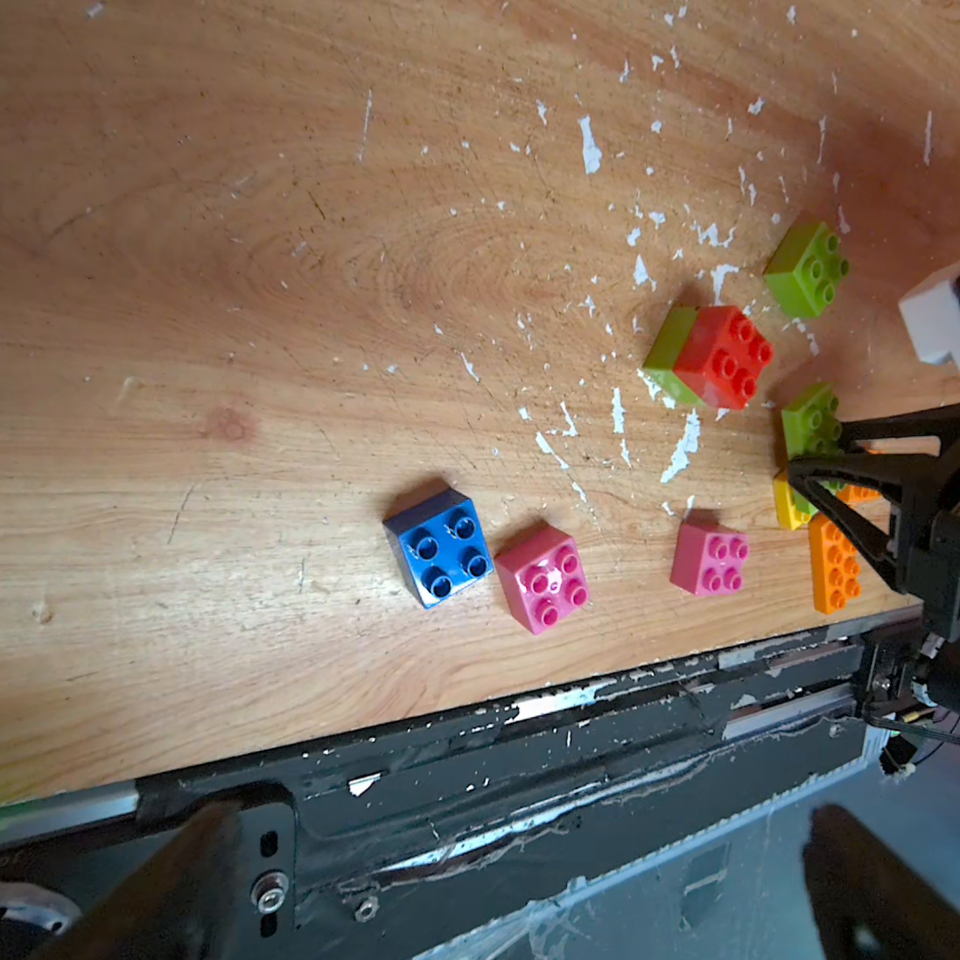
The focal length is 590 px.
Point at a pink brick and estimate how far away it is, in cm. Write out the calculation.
Pixel: (538, 567)
Edges: (520, 540), (567, 615)
Apparent size = √((567 - 520)² + (615 - 540)²) = 89 px
Real size ≈ 3.7 cm
Depth = focal length × real size / apparent size = 590 × 3.7 / 89 = 24.5 cm
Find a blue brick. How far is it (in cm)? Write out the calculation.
Pixel: (438, 542)
Edges: (420, 503), (461, 589)
Apparent size = √((461 - 420)² + (589 - 503)²) = 95 px
Real size ≈ 3.5 cm
Depth = focal length × real size / apparent size = 590 × 3.5 / 95 = 21.7 cm
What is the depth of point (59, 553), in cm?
18.0
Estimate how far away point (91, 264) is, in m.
0.169
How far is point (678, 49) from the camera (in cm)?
25.3
